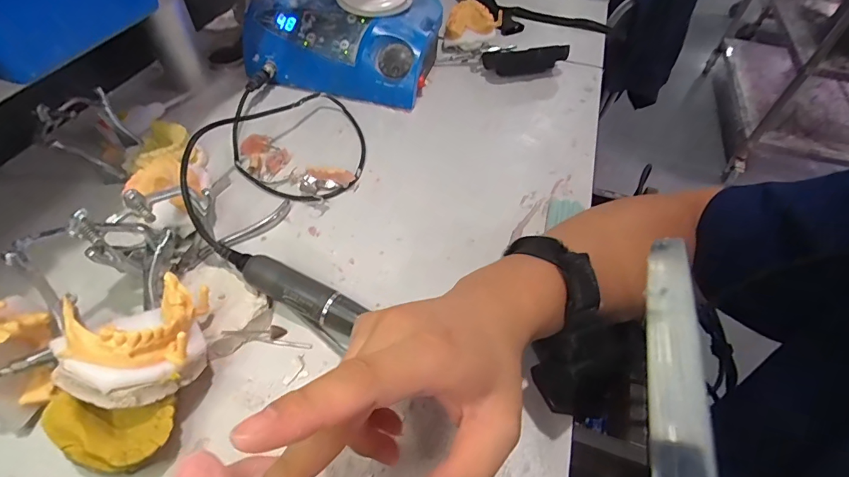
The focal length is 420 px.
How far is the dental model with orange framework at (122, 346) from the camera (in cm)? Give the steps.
Edges: (50, 343), (206, 343)
Physical span ~ 9.5 cm
Span in the image = 206 - 50 = 156 px
Depth = focal length * physical span / span in the image = 420 * 9.5 / 156 = 25.6 cm
